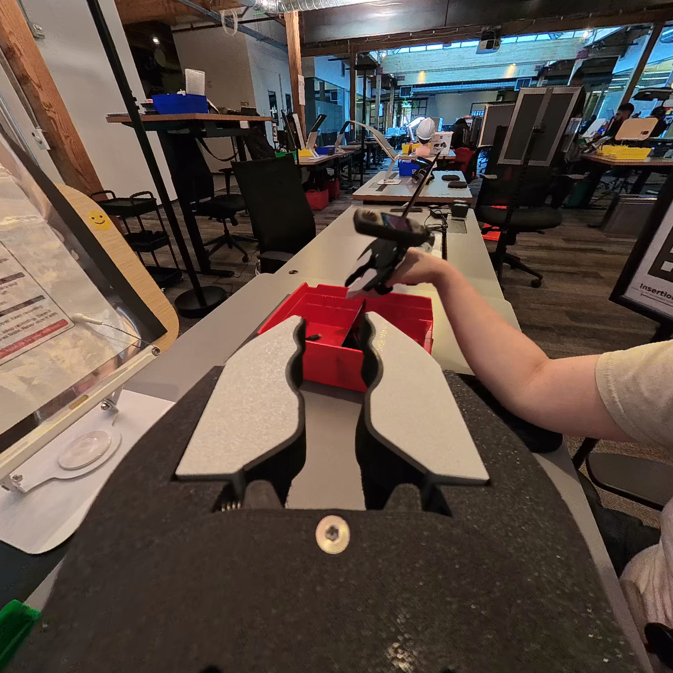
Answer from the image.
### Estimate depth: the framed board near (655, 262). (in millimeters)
Approx. 638 mm

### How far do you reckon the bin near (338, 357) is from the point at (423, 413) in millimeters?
Approx. 384 mm

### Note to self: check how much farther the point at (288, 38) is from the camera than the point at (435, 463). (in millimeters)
Approx. 4868 mm

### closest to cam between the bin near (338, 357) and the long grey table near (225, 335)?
The bin

